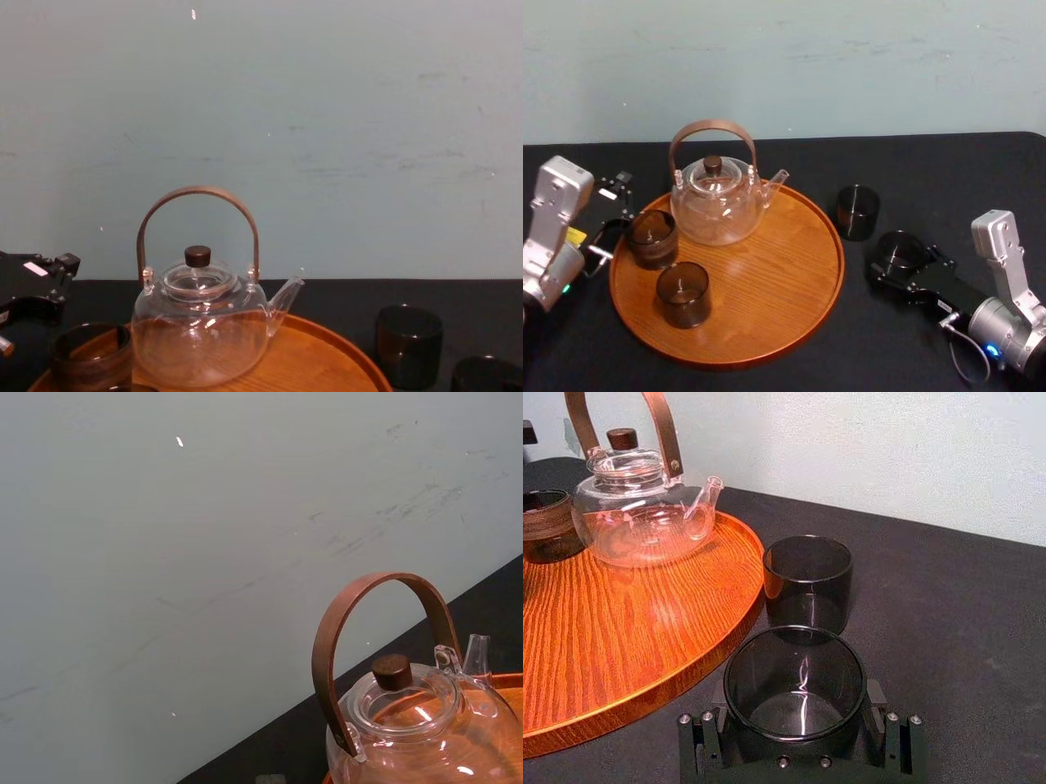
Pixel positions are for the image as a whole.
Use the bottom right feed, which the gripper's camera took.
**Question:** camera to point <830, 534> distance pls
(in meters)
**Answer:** 0.382

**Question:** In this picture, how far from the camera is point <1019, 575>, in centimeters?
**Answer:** 30.1

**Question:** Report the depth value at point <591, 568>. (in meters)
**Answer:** 0.337

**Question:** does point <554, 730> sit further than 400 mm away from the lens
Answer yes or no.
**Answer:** no

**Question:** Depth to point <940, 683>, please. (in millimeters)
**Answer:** 208

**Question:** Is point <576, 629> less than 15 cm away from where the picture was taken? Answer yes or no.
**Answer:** no

